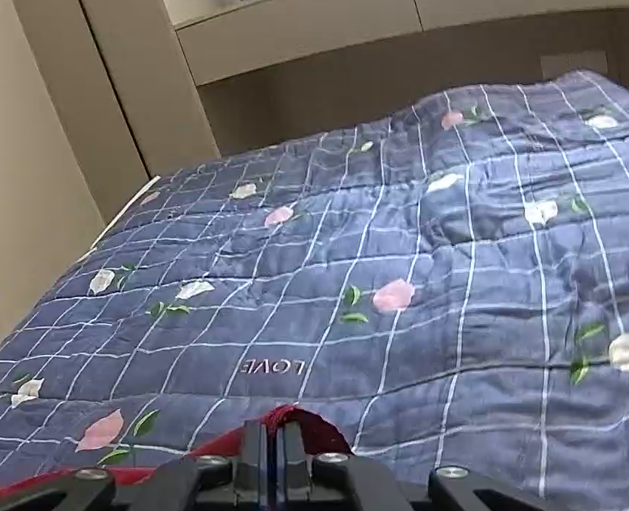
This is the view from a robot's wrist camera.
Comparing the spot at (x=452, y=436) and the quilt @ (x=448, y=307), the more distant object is the quilt @ (x=448, y=307).
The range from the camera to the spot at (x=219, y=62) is 153 cm.
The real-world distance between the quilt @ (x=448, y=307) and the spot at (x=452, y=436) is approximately 15 cm.
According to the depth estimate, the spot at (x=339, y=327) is 50 cm from the camera.
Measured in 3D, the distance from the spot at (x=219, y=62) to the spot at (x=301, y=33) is 26 cm.
